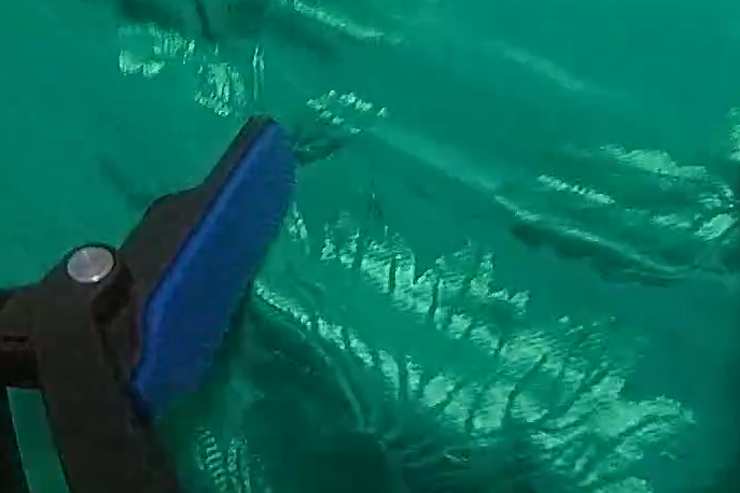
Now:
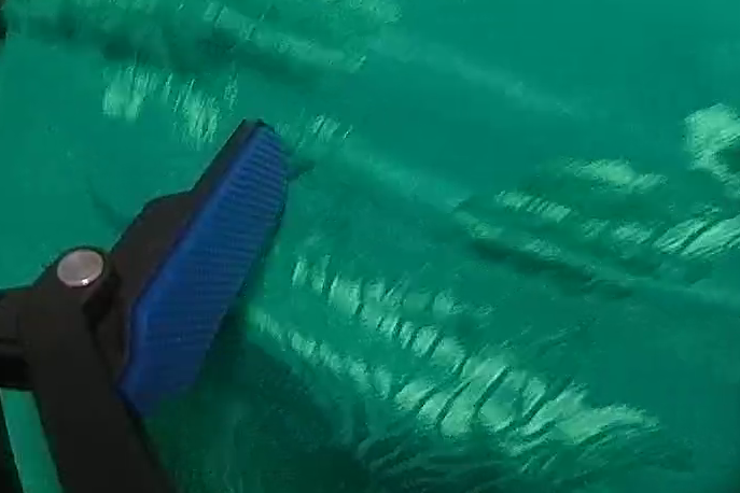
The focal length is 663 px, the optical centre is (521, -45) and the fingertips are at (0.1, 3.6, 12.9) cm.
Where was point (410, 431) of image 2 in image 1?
[439, 423]
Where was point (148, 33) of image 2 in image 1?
out of view
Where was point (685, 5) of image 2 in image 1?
[721, 4]
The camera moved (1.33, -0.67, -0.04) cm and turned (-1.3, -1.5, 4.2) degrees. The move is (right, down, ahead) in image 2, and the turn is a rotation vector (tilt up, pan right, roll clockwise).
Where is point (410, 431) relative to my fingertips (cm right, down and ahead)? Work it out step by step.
Same point in image 1: (439, 423)
Lens distortion: too large to triangulate
Depth by eye ≈ 9.0 cm
Right of the camera ≈ -1.9 cm
Down from the camera ≈ 8.2 cm
From the fingertips = (right, down, depth) − fingertips = (-1.9, 8.2, 9.0) − (0.1, 3.6, 12.9) = (-2.0, 4.6, -3.9) cm
Between the fingers? no
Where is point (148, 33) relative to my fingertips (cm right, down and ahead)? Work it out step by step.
Same point in image 1: out of view, so can't triangulate
Depth by eye ≈ 14.3 cm
Right of the camera ≈ -9.2 cm
Down from the camera ≈ 1.9 cm
From the fingertips = (right, down, depth) − fingertips = (-9.2, 1.9, 14.3) − (0.1, 3.6, 12.9) = (-9.3, -1.7, 1.4) cm
Between the fingers? no
